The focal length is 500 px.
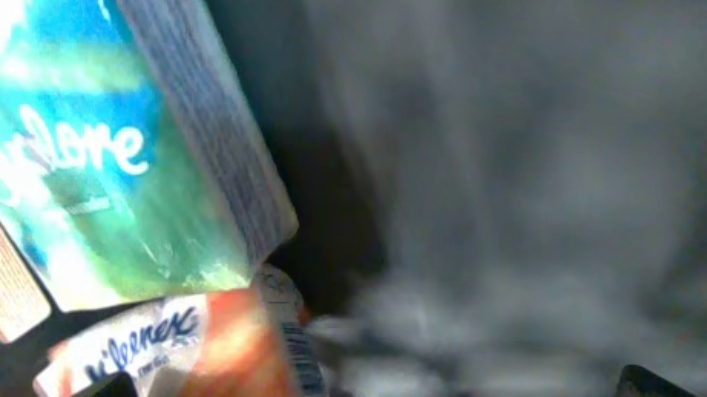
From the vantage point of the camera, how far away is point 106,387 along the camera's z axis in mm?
86

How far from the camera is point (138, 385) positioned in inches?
4.12

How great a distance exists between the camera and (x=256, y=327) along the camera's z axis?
10.7 centimetres

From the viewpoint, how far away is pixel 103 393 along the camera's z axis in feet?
0.28

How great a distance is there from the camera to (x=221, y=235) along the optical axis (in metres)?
0.10

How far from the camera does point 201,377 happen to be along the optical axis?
0.330ft
